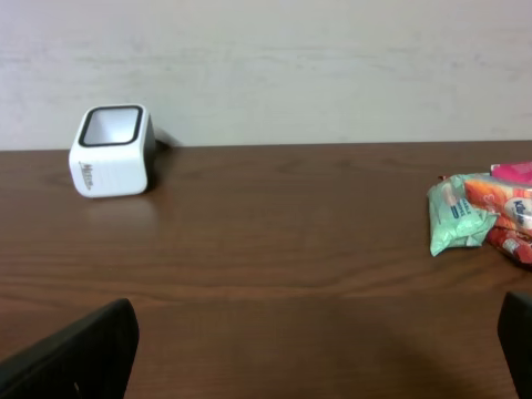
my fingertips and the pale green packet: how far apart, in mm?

316 mm.

